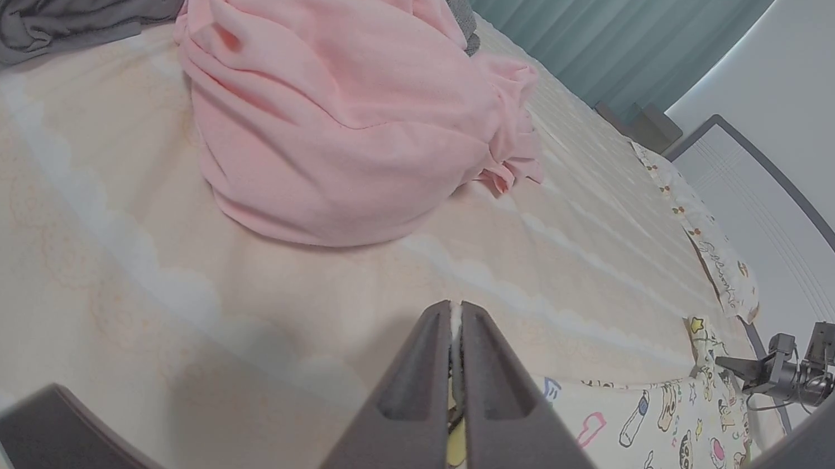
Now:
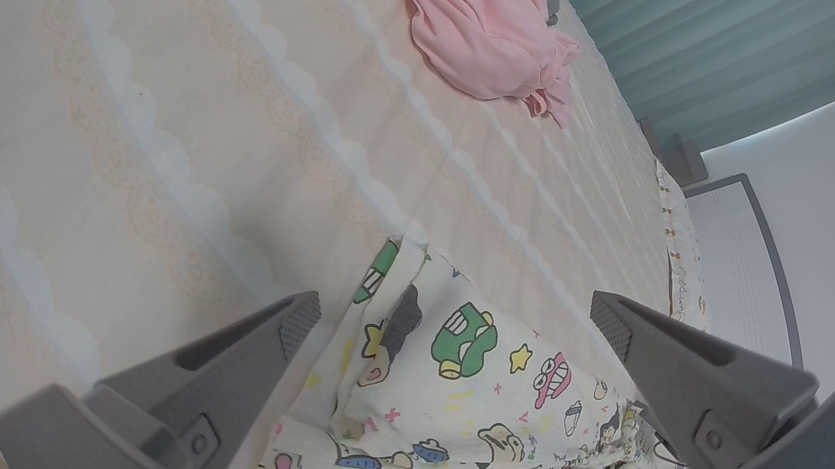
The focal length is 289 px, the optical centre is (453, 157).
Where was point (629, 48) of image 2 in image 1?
[558, 40]
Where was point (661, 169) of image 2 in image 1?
[640, 148]
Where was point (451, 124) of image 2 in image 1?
[350, 347]
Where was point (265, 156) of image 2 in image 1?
out of view
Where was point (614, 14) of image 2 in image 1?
[530, 13]
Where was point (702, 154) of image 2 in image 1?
[667, 113]
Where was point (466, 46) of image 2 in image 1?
[301, 182]
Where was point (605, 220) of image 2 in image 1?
[634, 266]
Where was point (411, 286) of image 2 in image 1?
out of view
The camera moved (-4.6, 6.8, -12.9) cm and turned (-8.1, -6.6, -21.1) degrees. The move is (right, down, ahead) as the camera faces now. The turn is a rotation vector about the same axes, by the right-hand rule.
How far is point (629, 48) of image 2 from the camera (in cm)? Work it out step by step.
Match in image 1: (558, 40)
Lens distortion: too large to triangulate
Depth by eye ≈ 129.7 cm
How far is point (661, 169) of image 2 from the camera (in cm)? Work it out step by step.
Match in image 1: (640, 148)
Lens distortion: too large to triangulate
Depth by eye ≈ 107.8 cm
